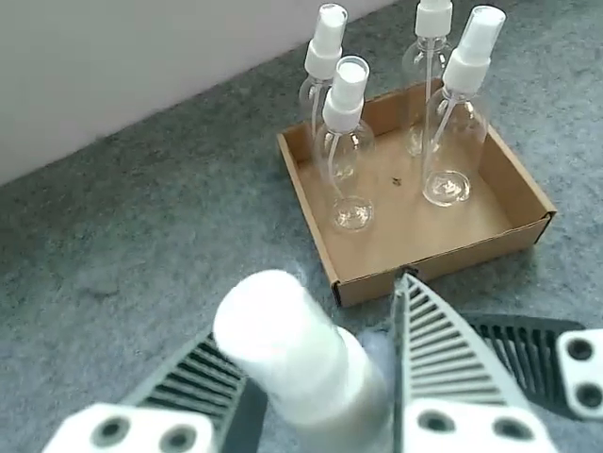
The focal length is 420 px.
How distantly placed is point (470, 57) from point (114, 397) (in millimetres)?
316

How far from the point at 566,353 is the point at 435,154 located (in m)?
0.224

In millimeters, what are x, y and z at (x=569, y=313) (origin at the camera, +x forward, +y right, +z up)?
(276, 174, -57)

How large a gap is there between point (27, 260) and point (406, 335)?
0.390 meters

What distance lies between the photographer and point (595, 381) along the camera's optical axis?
96 mm

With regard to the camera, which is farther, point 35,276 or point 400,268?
point 35,276

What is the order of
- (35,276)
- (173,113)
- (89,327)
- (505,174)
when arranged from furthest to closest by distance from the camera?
(173,113)
(35,276)
(89,327)
(505,174)

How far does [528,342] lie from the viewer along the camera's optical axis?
0.117m

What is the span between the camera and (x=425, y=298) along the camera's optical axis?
11.5cm

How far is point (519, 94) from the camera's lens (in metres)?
0.383

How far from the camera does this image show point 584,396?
0.099 m

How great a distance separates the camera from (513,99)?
1.252 feet

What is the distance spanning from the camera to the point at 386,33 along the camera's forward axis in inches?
18.27

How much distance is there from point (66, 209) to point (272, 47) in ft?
0.898

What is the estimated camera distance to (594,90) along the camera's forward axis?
0.371 m

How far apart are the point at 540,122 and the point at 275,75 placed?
0.856 ft

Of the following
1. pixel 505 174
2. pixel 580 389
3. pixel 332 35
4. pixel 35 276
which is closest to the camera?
pixel 580 389

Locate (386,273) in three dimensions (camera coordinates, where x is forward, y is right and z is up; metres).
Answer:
(0.274, 0.055, -0.031)

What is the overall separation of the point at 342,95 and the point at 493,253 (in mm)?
154

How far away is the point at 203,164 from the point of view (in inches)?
16.06

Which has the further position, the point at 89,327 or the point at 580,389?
the point at 89,327

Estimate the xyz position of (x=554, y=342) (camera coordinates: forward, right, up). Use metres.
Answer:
(0.110, 0.065, -0.030)

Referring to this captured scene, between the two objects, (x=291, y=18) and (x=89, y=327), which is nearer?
(x=89, y=327)
